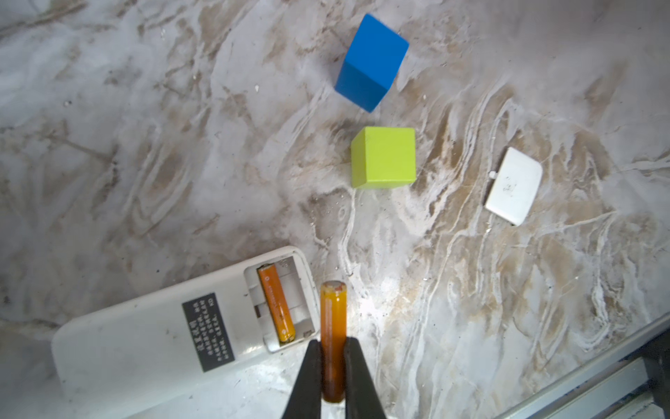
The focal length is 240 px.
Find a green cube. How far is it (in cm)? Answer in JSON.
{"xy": [382, 147], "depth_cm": 13.2}
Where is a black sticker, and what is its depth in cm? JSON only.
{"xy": [208, 333], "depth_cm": 12.7}
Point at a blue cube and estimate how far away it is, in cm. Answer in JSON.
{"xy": [378, 50], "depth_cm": 13.1}
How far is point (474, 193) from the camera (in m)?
0.176
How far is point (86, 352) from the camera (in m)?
0.119
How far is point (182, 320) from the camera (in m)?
0.125
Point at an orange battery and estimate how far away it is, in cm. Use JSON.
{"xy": [268, 275], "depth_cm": 13.4}
